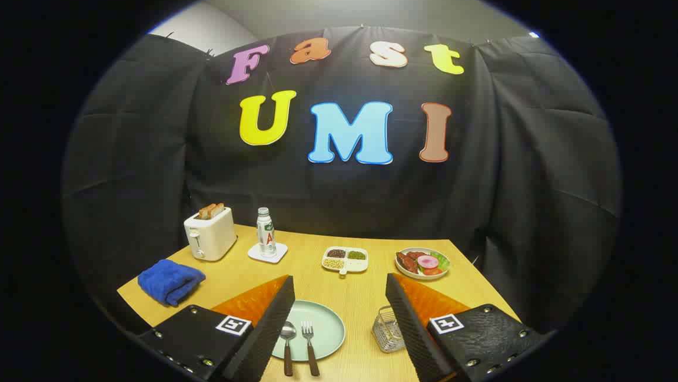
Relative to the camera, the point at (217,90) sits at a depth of 82.2 cm.
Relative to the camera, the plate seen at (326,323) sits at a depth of 32.9 cm.
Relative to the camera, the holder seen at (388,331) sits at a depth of 23.6 cm.
